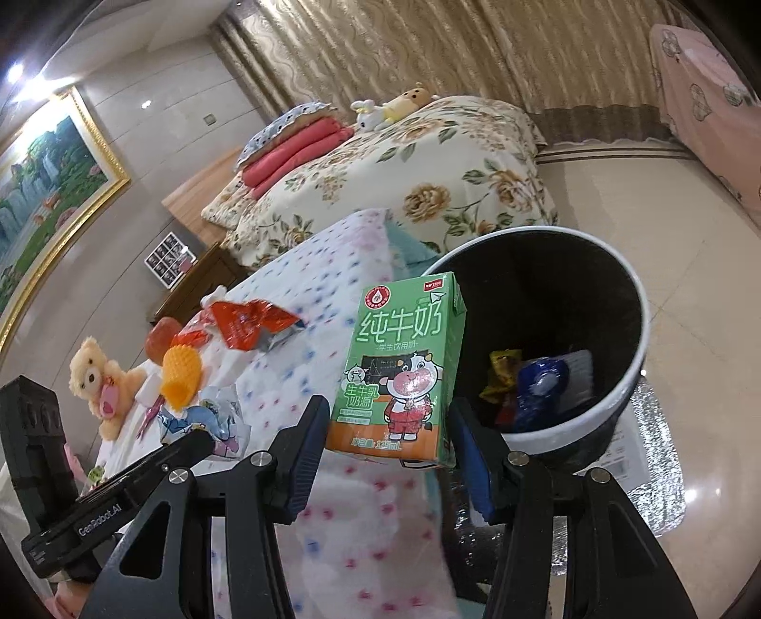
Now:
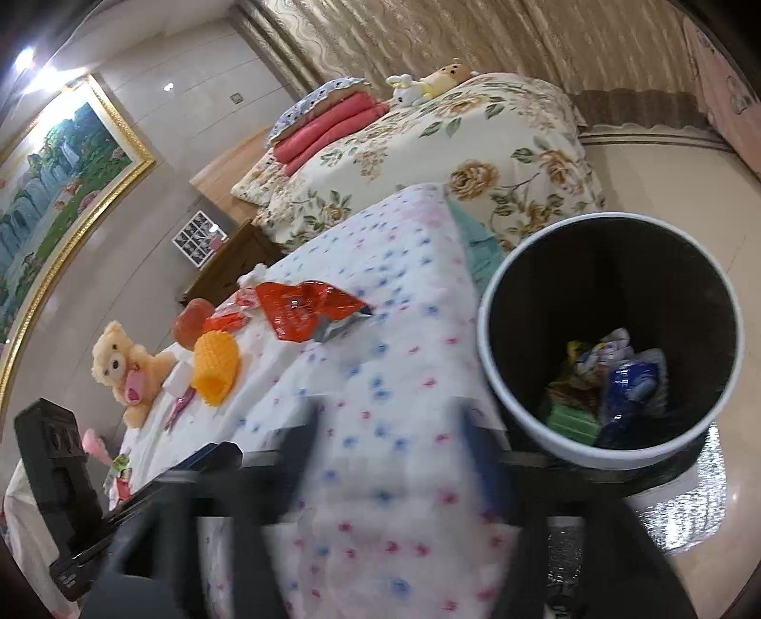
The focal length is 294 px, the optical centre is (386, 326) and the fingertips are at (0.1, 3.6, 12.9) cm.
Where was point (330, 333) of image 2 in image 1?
[273, 345]
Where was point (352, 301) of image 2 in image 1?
[288, 316]
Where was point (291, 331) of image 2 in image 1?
[240, 341]
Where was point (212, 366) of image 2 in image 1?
[177, 375]
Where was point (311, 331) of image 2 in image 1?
[255, 341]
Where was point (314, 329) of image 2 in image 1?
[257, 340]
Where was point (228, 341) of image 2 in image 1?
[192, 354]
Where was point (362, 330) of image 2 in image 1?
[296, 341]
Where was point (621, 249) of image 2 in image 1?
[538, 260]
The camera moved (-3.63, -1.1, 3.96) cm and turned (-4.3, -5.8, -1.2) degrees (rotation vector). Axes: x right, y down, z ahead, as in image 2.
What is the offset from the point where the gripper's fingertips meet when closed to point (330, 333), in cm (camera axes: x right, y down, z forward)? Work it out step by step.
Match in image 1: (273, 345)
Lens distortion: too large to triangulate
Depth by eye ≈ 24.6 cm
Right of the camera = (x - centre x) * depth / focal length = (330 - 386) * 24.6 / 294 = -4.7 cm
Down from the camera = (y - centre y) * depth / focal length = (333 - 326) * 24.6 / 294 = 0.6 cm
From the fingertips = (right, down, depth) - fingertips = (-4.7, 0.6, 24.6) - (0.1, 3.6, 12.9) = (-4.8, -3.0, 11.7) cm
Between the fingers? no
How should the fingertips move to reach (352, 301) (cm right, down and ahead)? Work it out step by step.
Match in image 1: (288, 316)
Lens distortion: too large to triangulate
Depth by eye ≈ 22.3 cm
Right of the camera = (x - centre x) * depth / focal length = (352 - 386) * 22.3 / 294 = -2.6 cm
Down from the camera = (y - centre y) * depth / focal length = (301 - 326) * 22.3 / 294 = -1.9 cm
From the fingertips = (right, down, depth) - fingertips = (-2.6, -1.9, 22.3) - (0.1, 3.6, 12.9) = (-2.7, -5.5, 9.4) cm
Between the fingers? no
